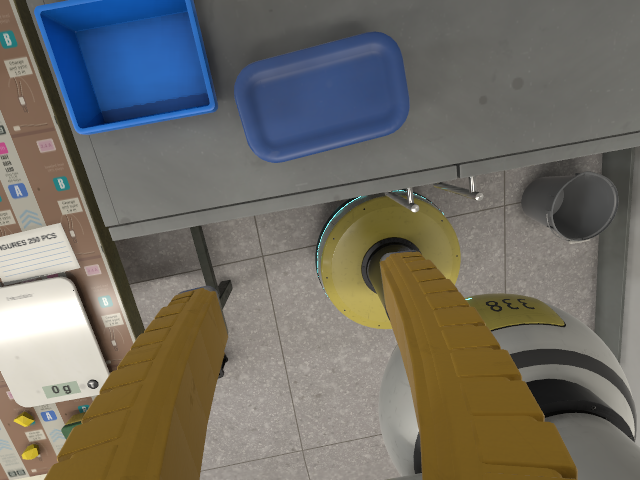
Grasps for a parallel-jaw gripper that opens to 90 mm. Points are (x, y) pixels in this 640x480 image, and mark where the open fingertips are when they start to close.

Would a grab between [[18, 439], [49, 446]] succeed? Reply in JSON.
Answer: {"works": false, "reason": "slips"}

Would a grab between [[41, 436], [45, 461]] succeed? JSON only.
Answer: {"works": false, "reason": "slips"}

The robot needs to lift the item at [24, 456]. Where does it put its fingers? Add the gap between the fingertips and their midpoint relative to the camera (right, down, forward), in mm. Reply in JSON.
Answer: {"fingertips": [[26, 460], [39, 437]], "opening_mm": 61, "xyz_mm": [-529, 387, 640]}

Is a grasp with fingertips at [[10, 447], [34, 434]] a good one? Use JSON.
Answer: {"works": false, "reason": "misses"}

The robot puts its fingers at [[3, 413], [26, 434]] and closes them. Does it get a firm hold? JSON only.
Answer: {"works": false, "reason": "misses"}

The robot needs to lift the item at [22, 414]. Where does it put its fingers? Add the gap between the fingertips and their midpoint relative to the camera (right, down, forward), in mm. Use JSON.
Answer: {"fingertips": [[16, 406], [37, 429]], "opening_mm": 56, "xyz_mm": [-527, 321, 623]}

